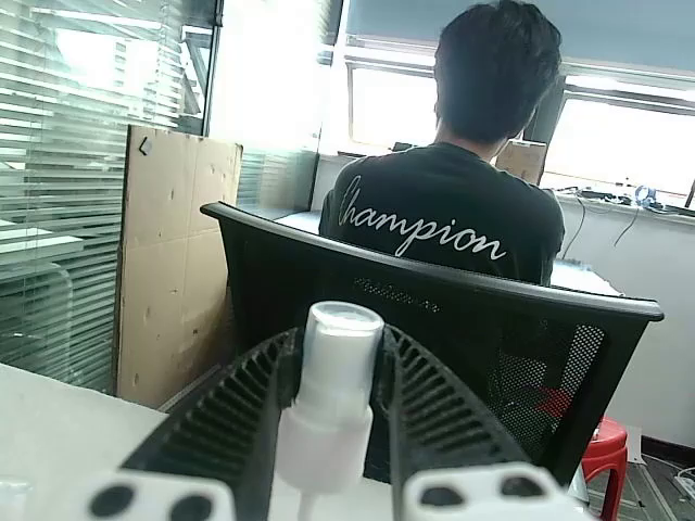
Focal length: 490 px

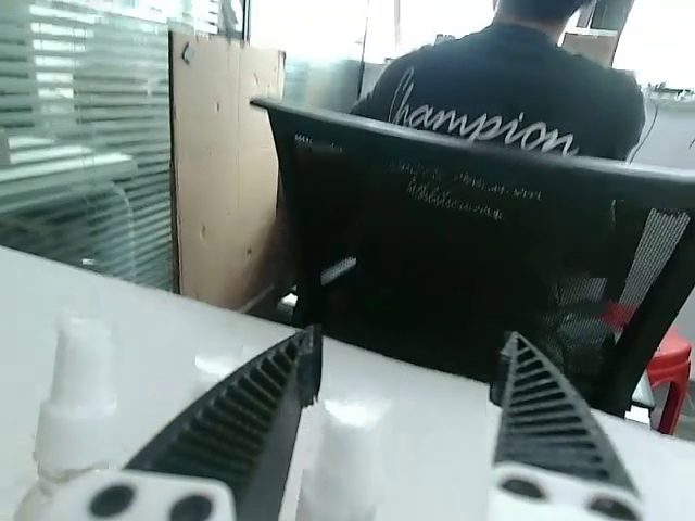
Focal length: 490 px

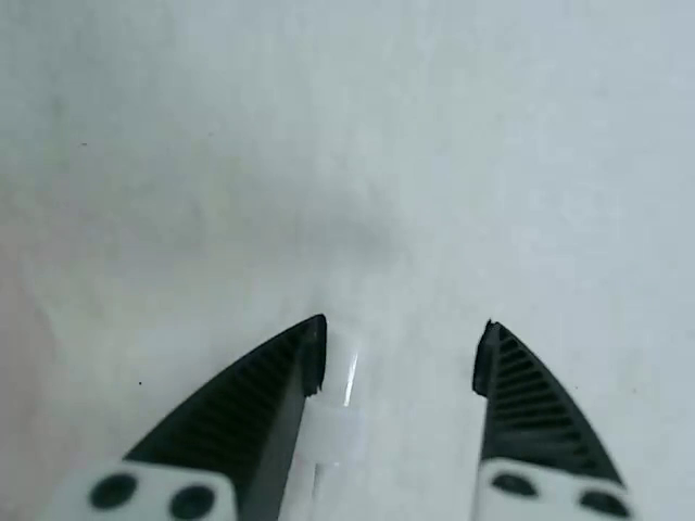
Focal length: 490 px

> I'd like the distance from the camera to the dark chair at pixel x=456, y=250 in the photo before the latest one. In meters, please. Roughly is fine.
Relative to the camera, the dark chair at pixel x=456, y=250 in the photo before the latest one sits at a depth of 0.5 meters.
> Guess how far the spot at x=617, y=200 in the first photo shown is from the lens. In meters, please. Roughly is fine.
The z-distance from the camera to the spot at x=617, y=200 in the first photo shown is 1.9 meters.
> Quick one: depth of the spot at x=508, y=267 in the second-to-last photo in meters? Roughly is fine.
The range from the camera to the spot at x=508, y=267 in the second-to-last photo is 0.5 meters.
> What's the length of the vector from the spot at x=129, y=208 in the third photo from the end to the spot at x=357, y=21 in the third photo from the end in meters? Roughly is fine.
Taking depth into account, the spot at x=129, y=208 in the third photo from the end and the spot at x=357, y=21 in the third photo from the end are 1.4 meters apart.
